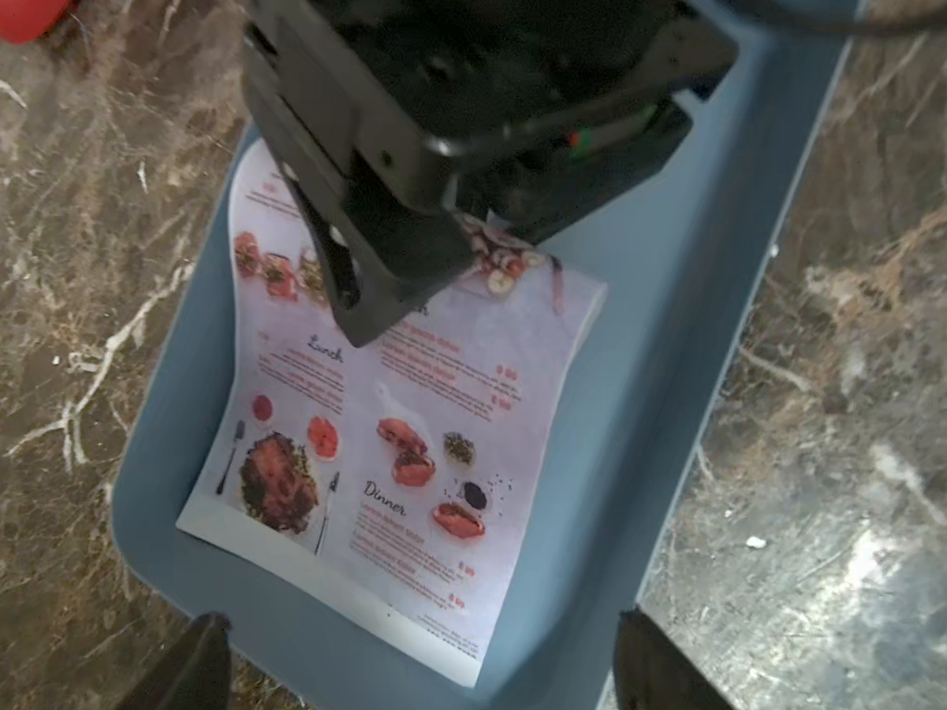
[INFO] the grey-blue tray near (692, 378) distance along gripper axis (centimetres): 8.2
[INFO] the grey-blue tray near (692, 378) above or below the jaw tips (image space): above
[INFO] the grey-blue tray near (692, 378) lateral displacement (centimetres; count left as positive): -8.6
